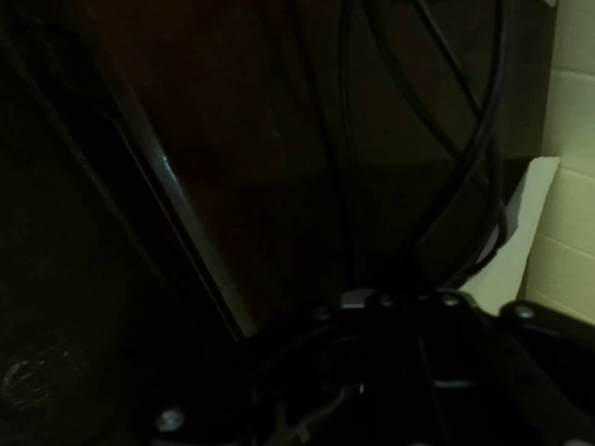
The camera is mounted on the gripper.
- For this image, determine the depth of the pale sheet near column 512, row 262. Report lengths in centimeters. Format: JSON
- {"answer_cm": 38.0}
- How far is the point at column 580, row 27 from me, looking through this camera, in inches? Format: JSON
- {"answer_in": 11.3}
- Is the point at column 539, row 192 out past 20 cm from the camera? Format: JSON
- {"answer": true}
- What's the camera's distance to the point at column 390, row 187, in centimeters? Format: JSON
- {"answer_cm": 25.9}
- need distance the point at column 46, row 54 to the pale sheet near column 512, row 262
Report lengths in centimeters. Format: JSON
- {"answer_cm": 39.5}
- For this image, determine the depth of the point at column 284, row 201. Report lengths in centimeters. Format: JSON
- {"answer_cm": 21.5}
